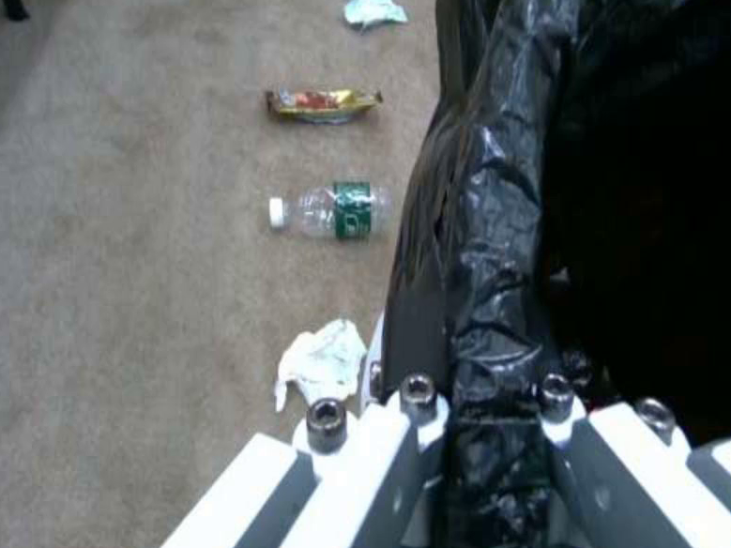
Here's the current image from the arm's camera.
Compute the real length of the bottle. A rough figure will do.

About 173 mm

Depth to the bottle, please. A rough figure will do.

About 651 mm

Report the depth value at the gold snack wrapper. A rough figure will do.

About 796 mm

